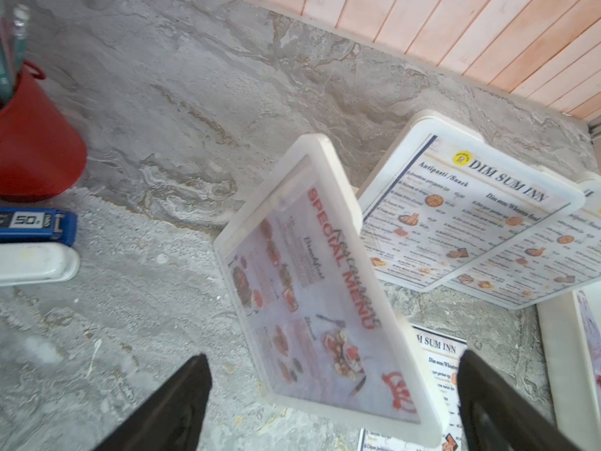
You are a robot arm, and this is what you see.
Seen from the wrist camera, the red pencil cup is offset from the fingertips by 248 millimeters left.
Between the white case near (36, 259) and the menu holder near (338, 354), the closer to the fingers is the menu holder.
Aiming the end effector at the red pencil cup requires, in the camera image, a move up.
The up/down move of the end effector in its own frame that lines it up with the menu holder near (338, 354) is 77 millimeters down.
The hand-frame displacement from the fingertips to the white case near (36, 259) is 247 millimeters left, 59 millimeters down and 130 millimeters forward.
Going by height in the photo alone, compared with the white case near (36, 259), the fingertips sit lower.
